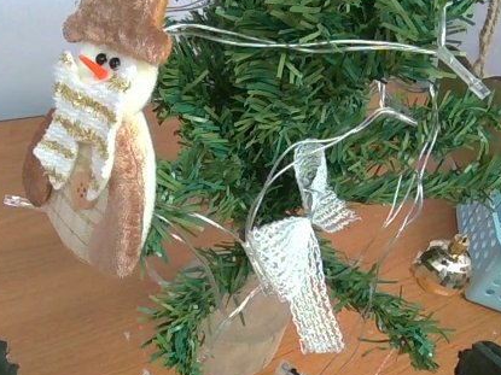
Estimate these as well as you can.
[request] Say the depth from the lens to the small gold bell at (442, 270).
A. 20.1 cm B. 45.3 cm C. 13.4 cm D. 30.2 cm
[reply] D
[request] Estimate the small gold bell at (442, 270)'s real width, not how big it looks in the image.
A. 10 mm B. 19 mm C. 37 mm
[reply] C
